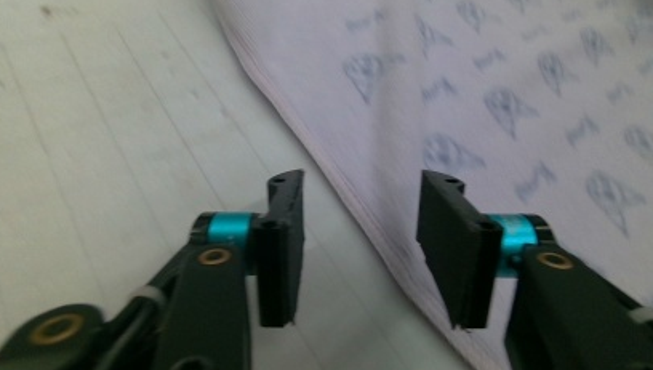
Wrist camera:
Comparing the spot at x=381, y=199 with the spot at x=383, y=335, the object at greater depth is the spot at x=381, y=199.
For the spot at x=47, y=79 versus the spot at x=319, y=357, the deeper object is the spot at x=47, y=79.
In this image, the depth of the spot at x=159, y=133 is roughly 0.124 m.
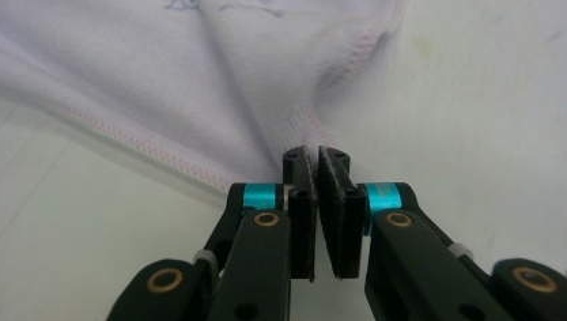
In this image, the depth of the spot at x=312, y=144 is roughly 0.101 m.
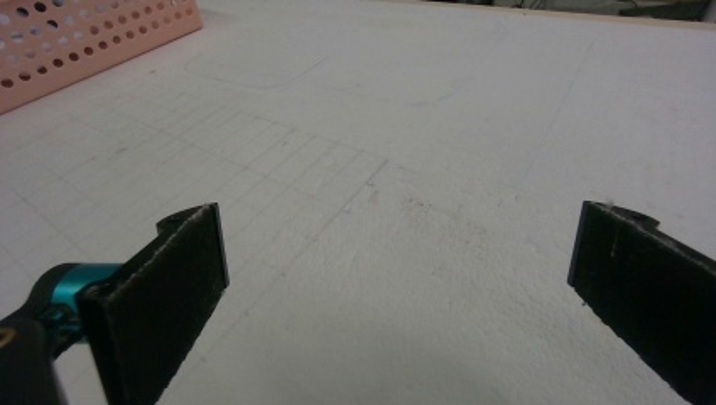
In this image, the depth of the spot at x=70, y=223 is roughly 0.218 m.
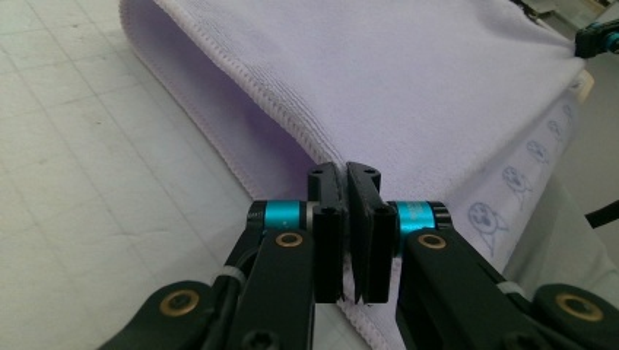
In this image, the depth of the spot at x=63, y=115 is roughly 0.129 m.
